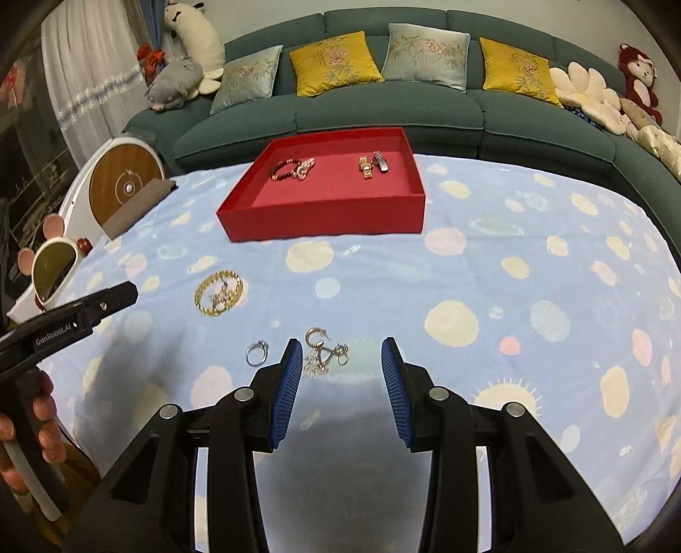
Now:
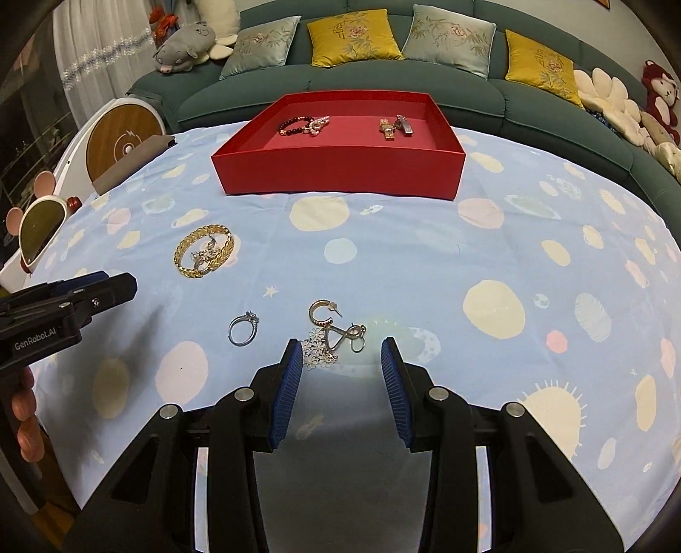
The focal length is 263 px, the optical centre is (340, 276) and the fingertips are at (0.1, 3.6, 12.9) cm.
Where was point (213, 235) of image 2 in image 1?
[224, 279]
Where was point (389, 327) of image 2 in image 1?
[366, 345]
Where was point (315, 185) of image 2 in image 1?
[305, 231]
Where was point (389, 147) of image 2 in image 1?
[362, 198]
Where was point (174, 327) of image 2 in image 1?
[202, 356]
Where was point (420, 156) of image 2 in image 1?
[388, 202]
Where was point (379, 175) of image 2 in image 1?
[357, 219]
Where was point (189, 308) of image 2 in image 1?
[212, 340]
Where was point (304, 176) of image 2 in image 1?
[295, 224]
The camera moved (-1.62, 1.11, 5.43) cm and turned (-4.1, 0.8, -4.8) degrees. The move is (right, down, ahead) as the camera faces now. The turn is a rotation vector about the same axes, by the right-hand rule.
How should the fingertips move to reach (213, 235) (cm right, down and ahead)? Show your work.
Match in image 1: (224, 279)
Lens distortion: too large to triangulate
Depth ≈ 22.3 cm
Right of the camera ≈ -12.0 cm
Down from the camera ≈ -3.8 cm
Offset = (right, down, depth) - fingertips = (-12.0, -3.8, 22.3) - (0.1, 3.6, 12.9) = (-12.1, -7.4, 9.4) cm
Between the fingers? no
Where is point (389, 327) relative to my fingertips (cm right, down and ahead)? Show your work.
Match in image 1: (366, 345)
Lens distortion: small
Corrected for the turn = (366, 345) rotated by (4.1, -0.8, 4.8) degrees = (357, 327)
Disparity in x = 357 - 389 = -32 px
Pixels from centre = 357 - 340 = 17 px
Depth = (focal length * move right - pixels from centre * move ahead) / disparity = (263 * (-1.62) - 17 * 5.43) / (-32) = (-426.06 - 92.31) / (-32) = -518.37 / (-32) = 16.2 cm
Right of the camera = (x - centre x) * depth / focal length = (389 - 340) * 16.2 / 263 = 3.0 cm
Down from the camera = (y - centre y) * depth / focal length = (327 - 276) * 16.2 / 263 = 3.1 cm
Offset = (right, down, depth) - fingertips = (3.0, 3.1, 16.2) - (0.1, 3.6, 12.9) = (2.9, -0.5, 3.3) cm
Between the fingers? no
